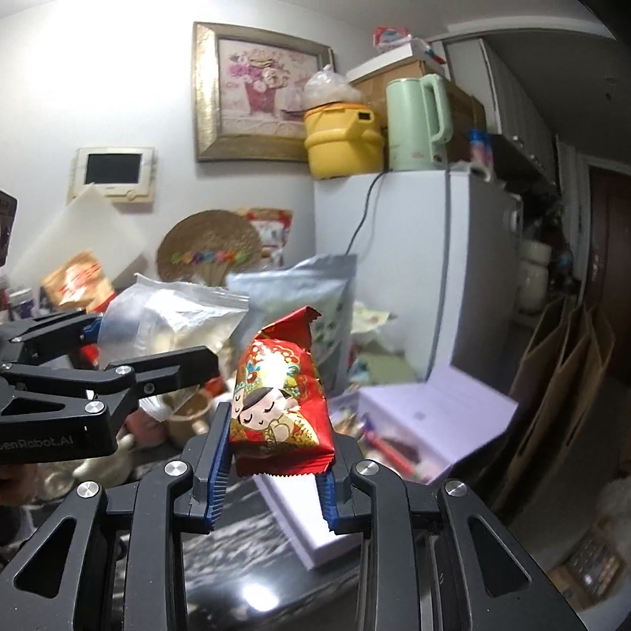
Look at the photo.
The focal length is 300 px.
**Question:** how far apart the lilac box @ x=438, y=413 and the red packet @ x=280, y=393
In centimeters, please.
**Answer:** Around 47.0 cm

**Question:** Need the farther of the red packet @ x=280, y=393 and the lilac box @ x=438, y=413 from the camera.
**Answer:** The lilac box

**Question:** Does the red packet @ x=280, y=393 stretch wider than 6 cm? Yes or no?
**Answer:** No

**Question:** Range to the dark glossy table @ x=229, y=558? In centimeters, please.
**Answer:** Around 27.7 cm

